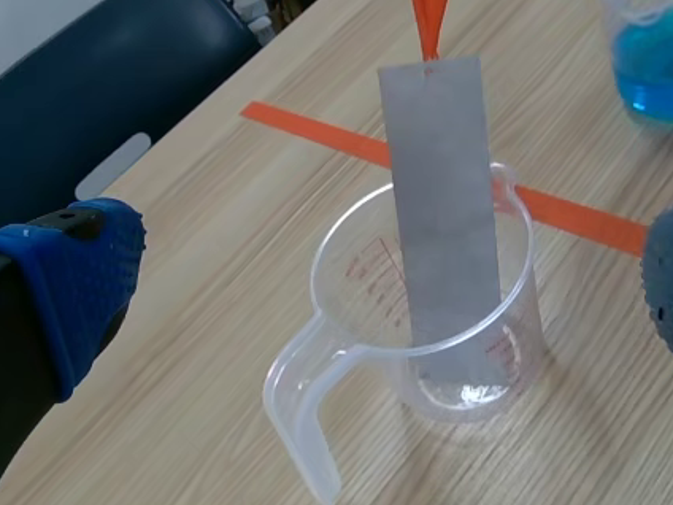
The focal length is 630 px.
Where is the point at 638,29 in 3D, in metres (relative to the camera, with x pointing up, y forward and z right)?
(0.116, 0.320, 0.157)

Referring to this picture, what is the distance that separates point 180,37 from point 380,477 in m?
0.561

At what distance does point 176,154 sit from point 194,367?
0.240 m

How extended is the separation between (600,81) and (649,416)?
23.4 centimetres

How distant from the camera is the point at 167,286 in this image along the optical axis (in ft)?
1.451

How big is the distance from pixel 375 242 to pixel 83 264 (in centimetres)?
20.6

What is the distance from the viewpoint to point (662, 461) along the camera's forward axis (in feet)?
0.820

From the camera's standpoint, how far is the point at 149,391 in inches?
15.12

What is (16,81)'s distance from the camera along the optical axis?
0.649 m

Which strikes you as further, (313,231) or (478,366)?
(313,231)

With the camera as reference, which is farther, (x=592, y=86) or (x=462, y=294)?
(x=592, y=86)

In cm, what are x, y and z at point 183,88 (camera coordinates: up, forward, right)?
(18.6, 69.8, -17.3)

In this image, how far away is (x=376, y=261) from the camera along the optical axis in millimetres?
300

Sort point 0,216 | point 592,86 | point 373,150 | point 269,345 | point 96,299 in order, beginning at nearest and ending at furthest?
1. point 96,299
2. point 269,345
3. point 592,86
4. point 373,150
5. point 0,216

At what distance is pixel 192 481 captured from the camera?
0.330 meters

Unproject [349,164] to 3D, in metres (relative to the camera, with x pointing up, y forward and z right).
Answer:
(0.064, 0.451, 0.010)

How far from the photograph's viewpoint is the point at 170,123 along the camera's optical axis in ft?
2.347

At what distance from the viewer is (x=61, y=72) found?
66.0 centimetres

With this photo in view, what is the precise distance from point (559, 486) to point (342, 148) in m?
0.284

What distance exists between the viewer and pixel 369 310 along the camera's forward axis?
29.8cm

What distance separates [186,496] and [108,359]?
0.129 metres

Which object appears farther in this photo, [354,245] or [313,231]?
[313,231]

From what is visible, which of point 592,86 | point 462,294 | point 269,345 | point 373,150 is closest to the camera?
point 462,294
